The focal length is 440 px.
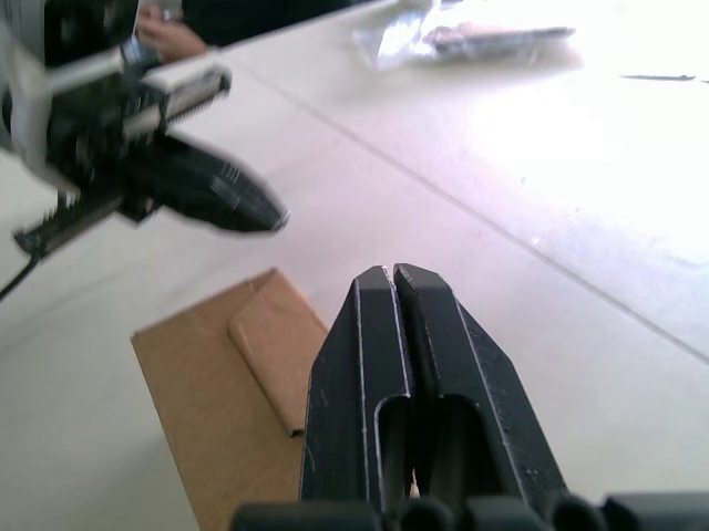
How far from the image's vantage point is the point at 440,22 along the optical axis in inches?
17.46

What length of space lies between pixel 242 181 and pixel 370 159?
0.185 m

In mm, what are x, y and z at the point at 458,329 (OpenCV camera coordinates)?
(16, 10, 69)

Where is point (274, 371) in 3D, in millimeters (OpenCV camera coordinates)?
(-27, 36, 145)

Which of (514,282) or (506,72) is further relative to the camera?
(506,72)

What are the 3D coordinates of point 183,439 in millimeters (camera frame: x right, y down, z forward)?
(-54, 55, 134)

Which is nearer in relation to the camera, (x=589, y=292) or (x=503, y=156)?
(x=589, y=292)

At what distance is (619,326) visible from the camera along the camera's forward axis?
8.93 inches

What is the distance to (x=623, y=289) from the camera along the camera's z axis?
24.3 cm

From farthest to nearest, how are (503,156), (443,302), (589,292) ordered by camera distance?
1. (503,156)
2. (589,292)
3. (443,302)

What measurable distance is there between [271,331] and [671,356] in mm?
195

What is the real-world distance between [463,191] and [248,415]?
0.773 ft

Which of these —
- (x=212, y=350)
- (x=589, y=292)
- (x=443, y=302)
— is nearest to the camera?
(x=443, y=302)

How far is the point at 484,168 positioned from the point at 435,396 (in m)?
0.302

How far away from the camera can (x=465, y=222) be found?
0.294 meters

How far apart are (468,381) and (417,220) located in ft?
0.805

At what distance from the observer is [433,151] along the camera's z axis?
357 millimetres

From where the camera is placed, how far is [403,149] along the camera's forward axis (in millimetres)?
361

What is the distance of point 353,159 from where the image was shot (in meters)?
0.351

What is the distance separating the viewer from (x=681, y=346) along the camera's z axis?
214 millimetres

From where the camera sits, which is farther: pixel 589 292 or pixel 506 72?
pixel 506 72

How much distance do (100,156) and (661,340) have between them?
27.4cm

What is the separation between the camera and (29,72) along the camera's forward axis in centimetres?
15.3
